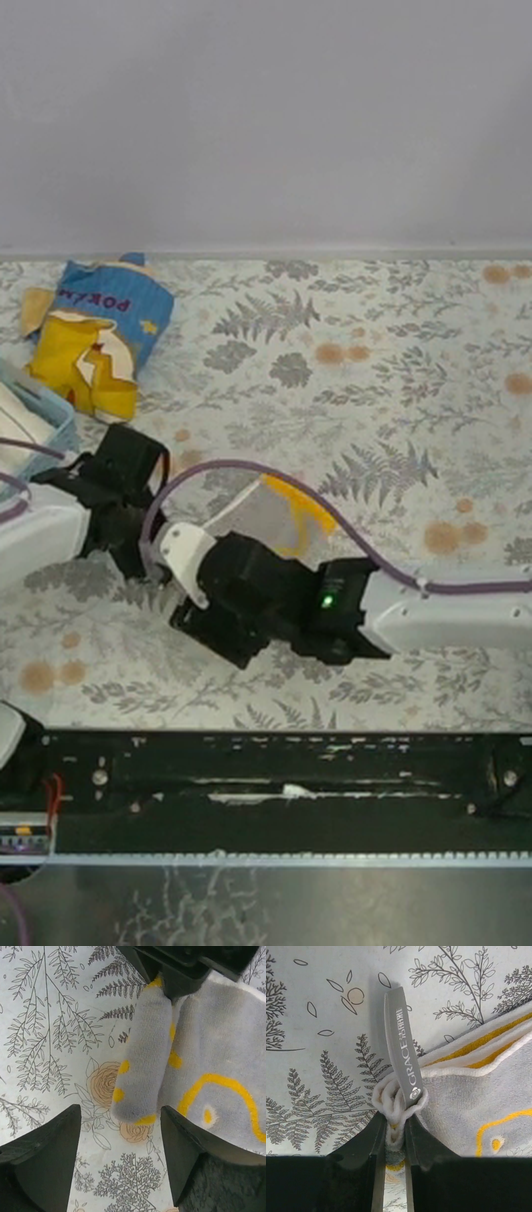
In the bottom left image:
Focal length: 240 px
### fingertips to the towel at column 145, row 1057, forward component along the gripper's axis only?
Around 41 millimetres to go.

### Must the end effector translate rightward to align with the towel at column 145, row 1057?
yes

